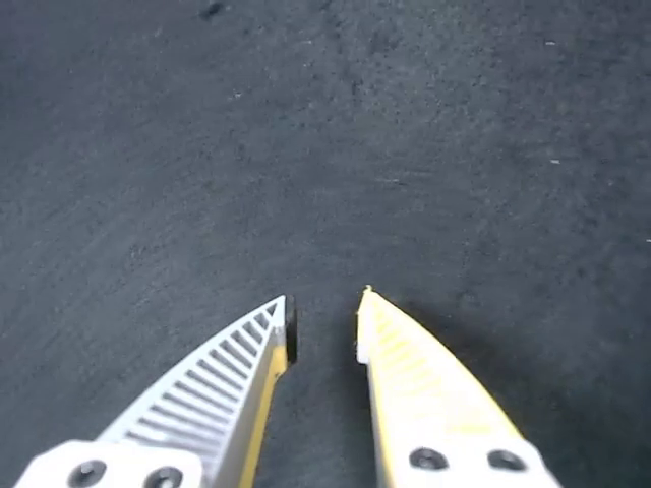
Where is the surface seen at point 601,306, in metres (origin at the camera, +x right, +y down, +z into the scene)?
(0.082, 0.019, 0.132)

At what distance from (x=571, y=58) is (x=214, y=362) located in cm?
13.9

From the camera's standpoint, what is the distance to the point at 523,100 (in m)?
0.146

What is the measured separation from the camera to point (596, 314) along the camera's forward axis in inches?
5.20

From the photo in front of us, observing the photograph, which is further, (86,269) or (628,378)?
(86,269)

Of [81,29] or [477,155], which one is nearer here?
[477,155]

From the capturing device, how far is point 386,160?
5.93 inches

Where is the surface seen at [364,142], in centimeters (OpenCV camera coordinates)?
(1.7, -3.2, 15.3)

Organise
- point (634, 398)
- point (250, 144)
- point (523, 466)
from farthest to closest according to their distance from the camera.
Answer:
point (250, 144)
point (634, 398)
point (523, 466)

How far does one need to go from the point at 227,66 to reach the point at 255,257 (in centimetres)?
7.1

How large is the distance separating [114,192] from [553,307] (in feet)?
0.489

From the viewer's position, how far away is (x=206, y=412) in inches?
3.48

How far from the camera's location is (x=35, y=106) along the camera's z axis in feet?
0.587

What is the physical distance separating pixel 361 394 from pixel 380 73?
10.4 centimetres

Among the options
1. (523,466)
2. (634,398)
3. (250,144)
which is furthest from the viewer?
(250,144)

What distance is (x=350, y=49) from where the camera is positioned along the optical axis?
15.9cm

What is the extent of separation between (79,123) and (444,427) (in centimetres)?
16.3

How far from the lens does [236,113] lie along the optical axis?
16.3 cm

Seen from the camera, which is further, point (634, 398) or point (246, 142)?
point (246, 142)

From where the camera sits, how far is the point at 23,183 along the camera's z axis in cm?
17.4

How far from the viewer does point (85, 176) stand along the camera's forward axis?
6.69 inches

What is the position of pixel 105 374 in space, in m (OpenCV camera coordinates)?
(-0.070, 0.046, 0.155)

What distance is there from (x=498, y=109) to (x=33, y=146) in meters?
0.167
